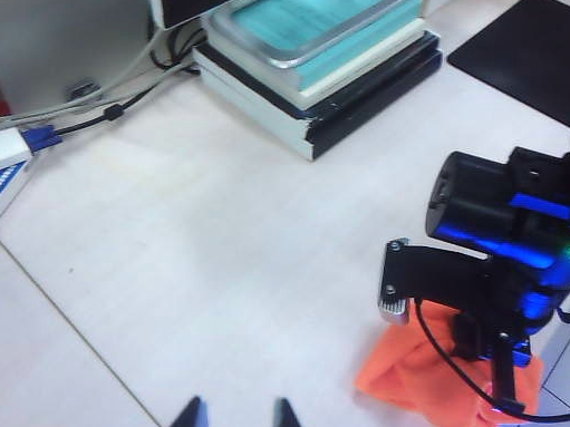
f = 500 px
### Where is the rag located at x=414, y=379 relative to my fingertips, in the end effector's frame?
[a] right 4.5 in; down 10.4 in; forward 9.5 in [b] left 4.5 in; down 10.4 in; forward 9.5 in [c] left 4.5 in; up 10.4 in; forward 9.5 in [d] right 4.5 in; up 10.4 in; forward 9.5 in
[a]

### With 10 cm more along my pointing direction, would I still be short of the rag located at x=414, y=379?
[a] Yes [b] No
[a]

